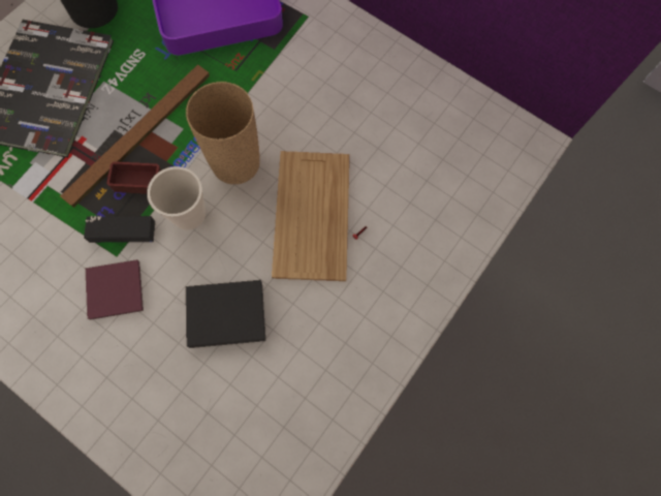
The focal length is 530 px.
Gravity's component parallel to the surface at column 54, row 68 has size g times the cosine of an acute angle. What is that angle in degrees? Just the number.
90

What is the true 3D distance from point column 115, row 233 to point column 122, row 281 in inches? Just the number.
2.8

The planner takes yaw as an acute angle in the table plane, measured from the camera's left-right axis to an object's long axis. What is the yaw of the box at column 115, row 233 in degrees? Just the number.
1

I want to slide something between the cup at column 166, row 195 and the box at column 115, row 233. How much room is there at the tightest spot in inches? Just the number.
0.8

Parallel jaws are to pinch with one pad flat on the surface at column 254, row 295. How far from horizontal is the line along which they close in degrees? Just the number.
90

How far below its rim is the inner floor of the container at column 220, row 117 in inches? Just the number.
5.5

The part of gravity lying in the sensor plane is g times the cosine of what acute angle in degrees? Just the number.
72

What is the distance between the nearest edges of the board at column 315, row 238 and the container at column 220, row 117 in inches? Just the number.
1.2

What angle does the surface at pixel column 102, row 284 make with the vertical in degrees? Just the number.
90

